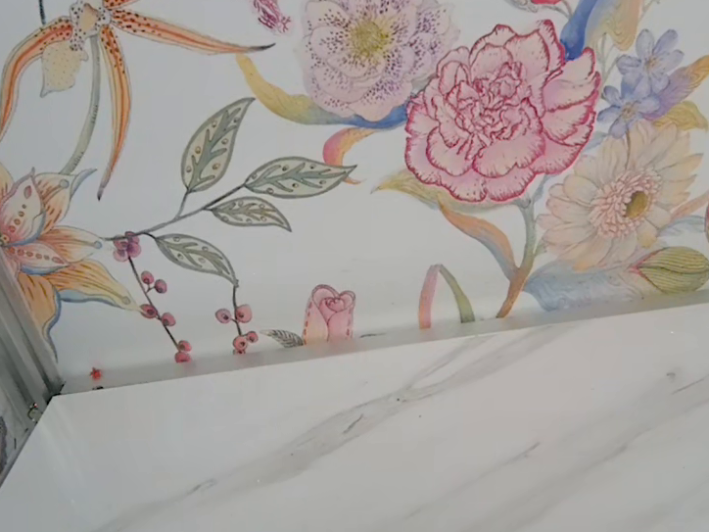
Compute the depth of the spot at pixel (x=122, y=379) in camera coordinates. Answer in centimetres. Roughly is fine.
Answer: 63
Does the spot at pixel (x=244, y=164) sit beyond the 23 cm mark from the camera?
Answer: yes
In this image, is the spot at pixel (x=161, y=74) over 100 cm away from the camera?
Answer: no
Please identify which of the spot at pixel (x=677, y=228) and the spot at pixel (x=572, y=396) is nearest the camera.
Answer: spot at pixel (x=572, y=396)
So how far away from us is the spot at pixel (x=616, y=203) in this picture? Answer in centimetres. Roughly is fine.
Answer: 55
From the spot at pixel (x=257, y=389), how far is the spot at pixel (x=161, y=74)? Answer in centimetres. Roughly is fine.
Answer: 24
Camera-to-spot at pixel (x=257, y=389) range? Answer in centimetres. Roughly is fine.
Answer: 55
